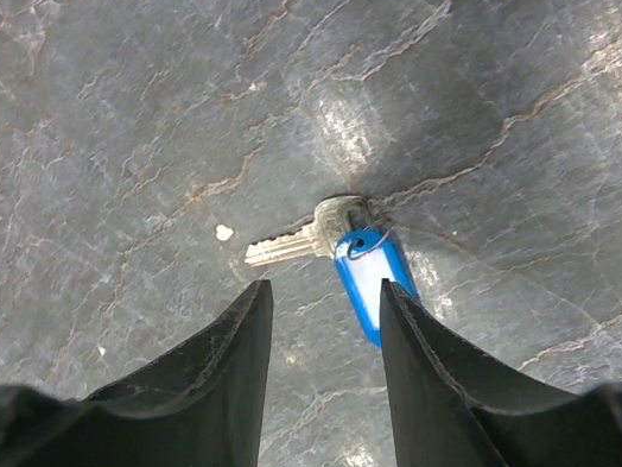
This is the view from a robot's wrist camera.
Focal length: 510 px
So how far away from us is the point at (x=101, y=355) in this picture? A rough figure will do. The camera is 24 cm from the point at (x=101, y=355).
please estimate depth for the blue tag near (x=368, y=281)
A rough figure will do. Somewhere near 17 cm.
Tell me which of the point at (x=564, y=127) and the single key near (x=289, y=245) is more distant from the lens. The single key near (x=289, y=245) is further away.
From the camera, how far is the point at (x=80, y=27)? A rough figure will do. 18 cm.
